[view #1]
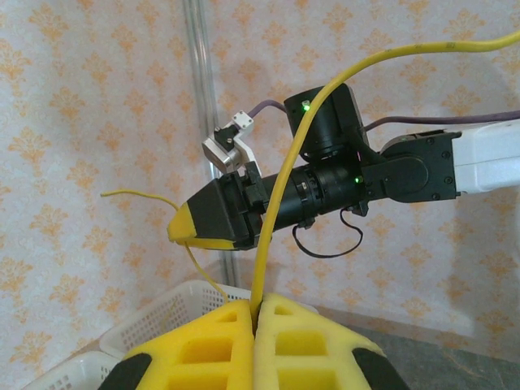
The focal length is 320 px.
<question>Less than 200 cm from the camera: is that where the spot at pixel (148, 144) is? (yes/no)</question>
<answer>Yes.</answer>
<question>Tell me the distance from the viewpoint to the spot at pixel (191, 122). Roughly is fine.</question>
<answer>79 cm.</answer>
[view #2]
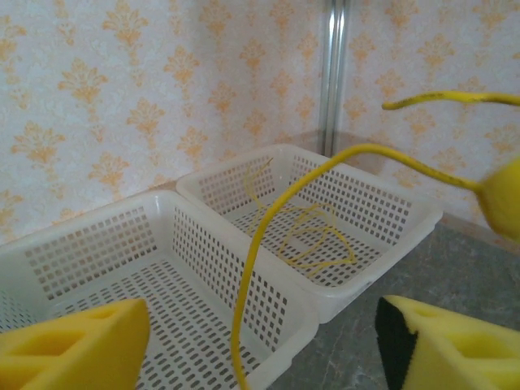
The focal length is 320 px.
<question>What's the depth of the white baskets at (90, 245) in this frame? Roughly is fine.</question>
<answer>46 cm.</answer>
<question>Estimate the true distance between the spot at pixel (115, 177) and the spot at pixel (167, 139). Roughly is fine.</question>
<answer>10 cm.</answer>
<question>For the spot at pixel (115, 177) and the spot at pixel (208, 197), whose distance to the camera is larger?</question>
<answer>The spot at pixel (208, 197).</answer>
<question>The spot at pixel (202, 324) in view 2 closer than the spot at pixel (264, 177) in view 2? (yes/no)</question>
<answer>Yes.</answer>
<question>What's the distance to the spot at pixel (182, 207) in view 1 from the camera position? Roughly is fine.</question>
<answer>29 cm.</answer>
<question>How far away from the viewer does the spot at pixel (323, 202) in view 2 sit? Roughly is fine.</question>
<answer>60 cm.</answer>
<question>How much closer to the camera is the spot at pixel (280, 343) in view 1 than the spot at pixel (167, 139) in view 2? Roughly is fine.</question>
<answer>44 cm.</answer>
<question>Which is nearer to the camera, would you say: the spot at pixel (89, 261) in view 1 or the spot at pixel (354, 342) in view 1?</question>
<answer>The spot at pixel (354, 342) in view 1.</answer>
